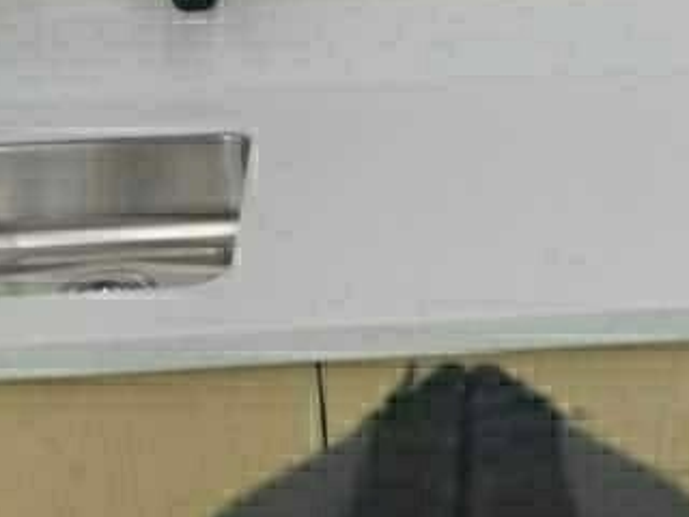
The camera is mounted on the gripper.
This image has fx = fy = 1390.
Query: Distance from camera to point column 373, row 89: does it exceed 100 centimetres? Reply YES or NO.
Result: YES
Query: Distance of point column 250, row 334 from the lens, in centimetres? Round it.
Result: 111 centimetres
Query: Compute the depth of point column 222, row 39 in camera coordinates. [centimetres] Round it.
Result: 159 centimetres
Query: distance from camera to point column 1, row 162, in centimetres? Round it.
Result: 153 centimetres
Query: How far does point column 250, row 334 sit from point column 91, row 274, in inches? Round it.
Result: 18 inches
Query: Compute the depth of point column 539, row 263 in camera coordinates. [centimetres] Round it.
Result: 117 centimetres
